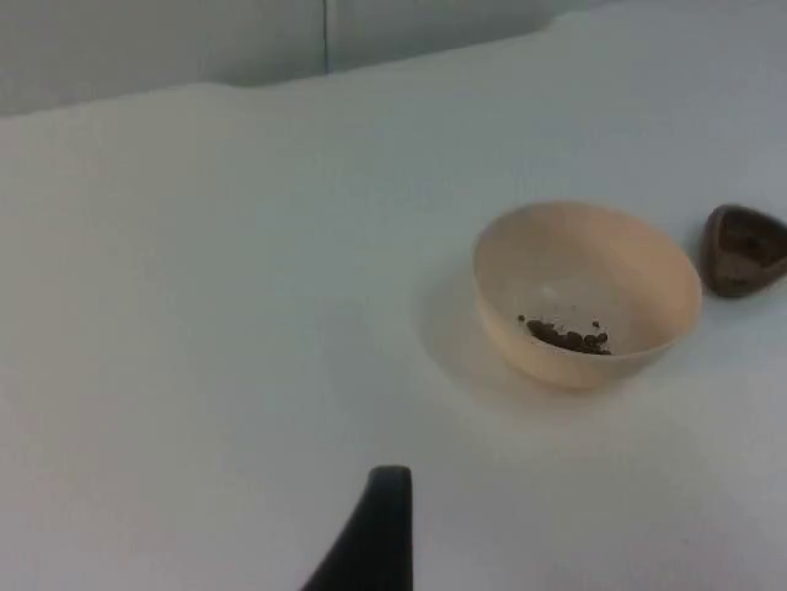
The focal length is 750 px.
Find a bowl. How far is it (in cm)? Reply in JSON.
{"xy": [581, 267], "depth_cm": 55.2}
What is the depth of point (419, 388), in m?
0.498
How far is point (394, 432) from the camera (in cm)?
47.4
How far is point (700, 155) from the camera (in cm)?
70.7
